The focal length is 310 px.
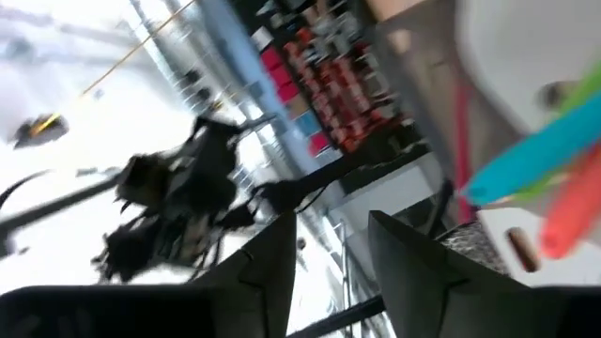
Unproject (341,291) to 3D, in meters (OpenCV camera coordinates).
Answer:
(0.671, 2.047, 5.238)

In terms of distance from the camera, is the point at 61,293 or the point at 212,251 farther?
the point at 212,251

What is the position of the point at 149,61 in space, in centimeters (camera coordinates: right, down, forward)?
(-199.8, -145.4, 397.4)

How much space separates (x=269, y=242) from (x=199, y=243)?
23.7 centimetres

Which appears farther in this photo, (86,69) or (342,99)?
(86,69)

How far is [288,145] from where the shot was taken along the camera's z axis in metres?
5.214

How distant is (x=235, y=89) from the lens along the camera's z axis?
4.929 m

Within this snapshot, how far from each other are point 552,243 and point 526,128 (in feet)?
0.189

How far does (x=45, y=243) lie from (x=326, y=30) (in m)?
2.439

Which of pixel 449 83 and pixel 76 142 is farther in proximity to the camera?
pixel 76 142

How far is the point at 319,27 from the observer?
2246mm

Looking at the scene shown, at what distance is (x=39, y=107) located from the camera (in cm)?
245.1

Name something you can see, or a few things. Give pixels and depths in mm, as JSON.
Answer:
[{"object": "blue utensil", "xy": [544, 149], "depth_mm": 124}]

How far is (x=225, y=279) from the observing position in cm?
6.0

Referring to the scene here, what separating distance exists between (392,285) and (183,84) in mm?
4891

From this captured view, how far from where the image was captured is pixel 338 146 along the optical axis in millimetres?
2561

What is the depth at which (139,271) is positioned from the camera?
1.080 feet

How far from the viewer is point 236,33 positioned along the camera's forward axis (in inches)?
186.56
